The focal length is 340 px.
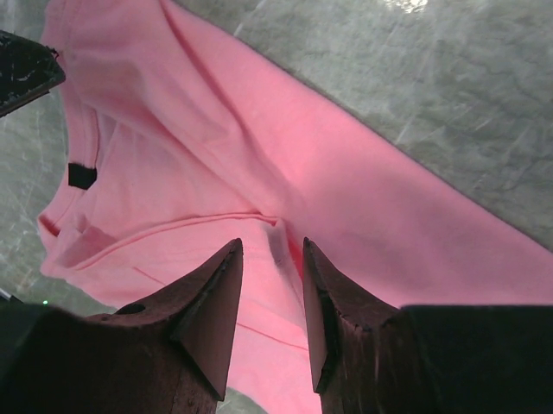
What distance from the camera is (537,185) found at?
13.1 centimetres

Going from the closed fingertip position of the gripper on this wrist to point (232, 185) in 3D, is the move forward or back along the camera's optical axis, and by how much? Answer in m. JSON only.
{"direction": "forward", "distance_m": 0.019}

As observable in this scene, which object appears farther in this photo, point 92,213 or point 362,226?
point 92,213

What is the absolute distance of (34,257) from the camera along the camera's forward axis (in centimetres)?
30.1

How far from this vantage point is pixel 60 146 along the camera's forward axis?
22.7cm

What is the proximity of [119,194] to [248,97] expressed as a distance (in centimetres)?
11.0

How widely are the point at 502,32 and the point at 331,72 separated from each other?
0.203 feet

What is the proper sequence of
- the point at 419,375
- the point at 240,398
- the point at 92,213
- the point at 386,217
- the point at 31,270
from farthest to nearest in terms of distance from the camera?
the point at 31,270 > the point at 240,398 > the point at 92,213 > the point at 386,217 > the point at 419,375

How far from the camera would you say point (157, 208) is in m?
0.201

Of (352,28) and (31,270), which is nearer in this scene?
(352,28)

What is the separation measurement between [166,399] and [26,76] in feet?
0.354

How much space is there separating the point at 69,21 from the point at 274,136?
11.2 cm

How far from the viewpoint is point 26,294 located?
338 mm

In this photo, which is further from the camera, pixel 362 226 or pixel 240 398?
pixel 240 398

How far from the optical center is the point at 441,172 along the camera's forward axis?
14.3 centimetres

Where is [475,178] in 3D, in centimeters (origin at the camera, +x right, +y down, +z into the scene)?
(7.9, -1.1, 13.9)

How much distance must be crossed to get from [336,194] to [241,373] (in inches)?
6.47

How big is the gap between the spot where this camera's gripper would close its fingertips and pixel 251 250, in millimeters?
39

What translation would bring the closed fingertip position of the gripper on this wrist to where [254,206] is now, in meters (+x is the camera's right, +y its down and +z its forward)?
(-0.010, -0.018, 0.026)

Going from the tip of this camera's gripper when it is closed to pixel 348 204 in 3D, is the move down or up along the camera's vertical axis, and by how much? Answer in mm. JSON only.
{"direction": "up", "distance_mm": 19}

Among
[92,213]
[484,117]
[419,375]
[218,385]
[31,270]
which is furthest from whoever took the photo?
[31,270]

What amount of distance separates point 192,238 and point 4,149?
177 millimetres

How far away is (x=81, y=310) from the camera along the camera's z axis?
30.7 centimetres

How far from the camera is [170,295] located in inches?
3.37

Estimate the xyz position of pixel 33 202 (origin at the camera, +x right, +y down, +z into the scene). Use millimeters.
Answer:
(-198, -2, 266)

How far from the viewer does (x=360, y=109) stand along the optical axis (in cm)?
14.5

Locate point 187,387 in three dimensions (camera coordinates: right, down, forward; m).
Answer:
(-0.020, 0.039, 0.072)
